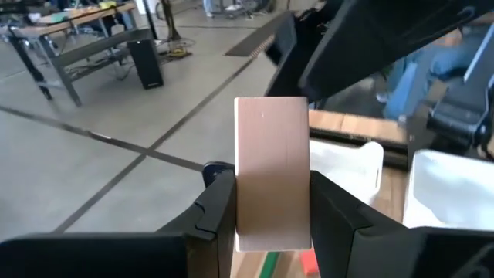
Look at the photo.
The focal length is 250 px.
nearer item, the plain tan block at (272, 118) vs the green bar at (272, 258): plain tan block
